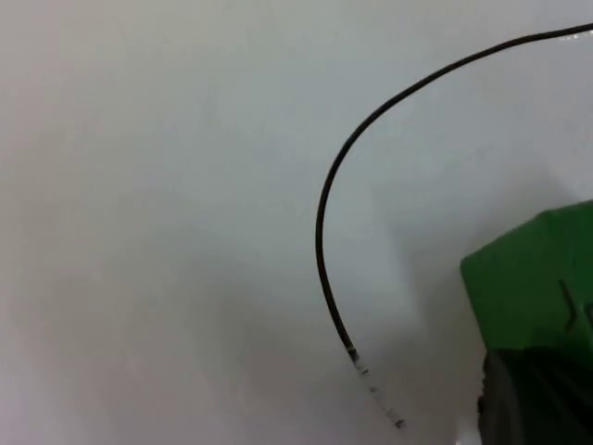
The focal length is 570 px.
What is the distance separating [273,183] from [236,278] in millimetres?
31

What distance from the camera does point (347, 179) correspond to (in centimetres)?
17.2

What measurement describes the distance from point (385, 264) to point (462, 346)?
31 mm

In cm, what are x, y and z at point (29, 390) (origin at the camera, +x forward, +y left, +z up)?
(15.0, 7.1, -4.1)

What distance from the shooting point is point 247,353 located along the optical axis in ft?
0.51

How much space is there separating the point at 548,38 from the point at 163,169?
133mm

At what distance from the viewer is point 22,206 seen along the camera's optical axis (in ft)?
0.54

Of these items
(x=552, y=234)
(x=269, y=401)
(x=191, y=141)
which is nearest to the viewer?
(x=552, y=234)

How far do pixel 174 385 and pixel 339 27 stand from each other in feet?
0.40

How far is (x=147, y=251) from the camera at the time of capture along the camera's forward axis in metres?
0.16

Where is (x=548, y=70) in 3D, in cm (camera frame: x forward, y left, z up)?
(18.8, -8.1, 5.3)

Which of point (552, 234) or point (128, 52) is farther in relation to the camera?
point (128, 52)

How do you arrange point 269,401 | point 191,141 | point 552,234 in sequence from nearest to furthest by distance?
point 552,234 → point 269,401 → point 191,141

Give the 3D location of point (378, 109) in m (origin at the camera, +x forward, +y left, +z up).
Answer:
(0.178, -0.025, 0.039)

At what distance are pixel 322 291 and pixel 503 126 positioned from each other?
79 millimetres

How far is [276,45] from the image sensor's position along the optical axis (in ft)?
0.60

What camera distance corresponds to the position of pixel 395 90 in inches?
7.16

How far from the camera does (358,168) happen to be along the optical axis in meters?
0.17

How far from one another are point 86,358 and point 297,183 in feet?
0.25

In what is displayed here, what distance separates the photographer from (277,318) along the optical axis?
0.522ft

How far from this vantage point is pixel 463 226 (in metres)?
0.17

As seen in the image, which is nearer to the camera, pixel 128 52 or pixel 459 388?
pixel 459 388

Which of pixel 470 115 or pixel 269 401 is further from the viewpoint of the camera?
pixel 470 115
